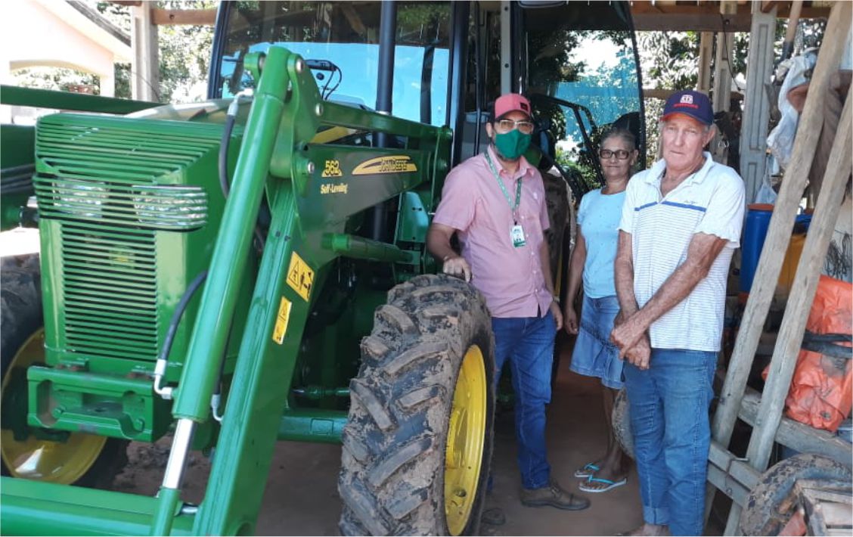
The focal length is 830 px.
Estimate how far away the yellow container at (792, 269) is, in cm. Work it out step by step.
Edge pixels: (800, 234), (780, 297)
Physical span ≈ 30.1 cm
Span in pixels = sqrt((800 - 780)^2 + (297 - 234)^2) = 66 px
Depth = focal length * physical span / span in pixels = 830 * 30.1 / 66 = 378.5 cm
